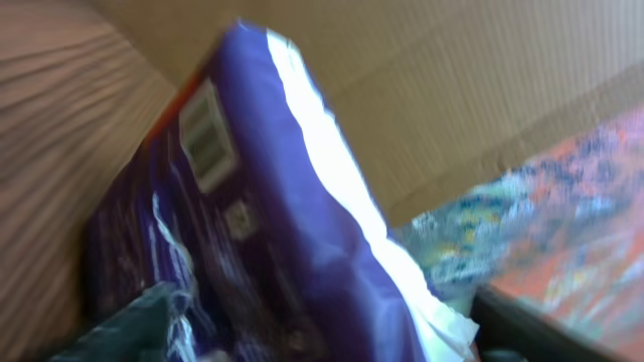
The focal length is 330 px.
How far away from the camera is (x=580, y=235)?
19.99 inches

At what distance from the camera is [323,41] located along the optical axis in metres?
0.305

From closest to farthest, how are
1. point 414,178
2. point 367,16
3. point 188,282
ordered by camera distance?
point 188,282 → point 367,16 → point 414,178

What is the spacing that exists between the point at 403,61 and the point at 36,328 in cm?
32.0

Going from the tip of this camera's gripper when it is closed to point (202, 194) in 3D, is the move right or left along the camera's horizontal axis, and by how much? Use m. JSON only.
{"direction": "left", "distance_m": 0.036}

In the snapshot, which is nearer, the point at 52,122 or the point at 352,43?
the point at 52,122

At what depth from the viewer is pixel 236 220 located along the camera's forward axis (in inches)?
3.66

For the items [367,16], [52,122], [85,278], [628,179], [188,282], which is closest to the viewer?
[188,282]

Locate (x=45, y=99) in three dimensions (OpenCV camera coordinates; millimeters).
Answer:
(-142, -42, 168)

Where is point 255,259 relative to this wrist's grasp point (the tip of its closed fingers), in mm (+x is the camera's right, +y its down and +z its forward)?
(-17, -13, -6)

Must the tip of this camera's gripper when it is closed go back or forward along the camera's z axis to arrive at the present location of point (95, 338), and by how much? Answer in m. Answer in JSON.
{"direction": "back", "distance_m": 0.033}

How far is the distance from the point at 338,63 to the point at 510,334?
0.289 m

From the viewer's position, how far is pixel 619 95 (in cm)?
33.0

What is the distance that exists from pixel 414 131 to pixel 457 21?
0.113 meters

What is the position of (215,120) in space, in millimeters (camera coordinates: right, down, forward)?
(-31, -18, 99)

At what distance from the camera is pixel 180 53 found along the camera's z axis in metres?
0.300

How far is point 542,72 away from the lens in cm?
32.0

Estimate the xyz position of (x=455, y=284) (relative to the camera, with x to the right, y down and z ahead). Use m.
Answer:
(0.241, 0.185, 0.575)

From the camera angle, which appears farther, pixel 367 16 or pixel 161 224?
pixel 367 16

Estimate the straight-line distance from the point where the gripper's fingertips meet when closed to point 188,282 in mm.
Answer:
42

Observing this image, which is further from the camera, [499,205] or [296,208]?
[499,205]

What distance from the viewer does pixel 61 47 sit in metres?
0.198

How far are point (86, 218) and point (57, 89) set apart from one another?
79mm

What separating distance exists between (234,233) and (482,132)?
34.1cm

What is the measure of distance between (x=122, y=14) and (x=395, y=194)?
13.18 inches

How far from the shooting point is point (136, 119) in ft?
0.737

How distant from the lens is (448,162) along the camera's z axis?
38.1 cm
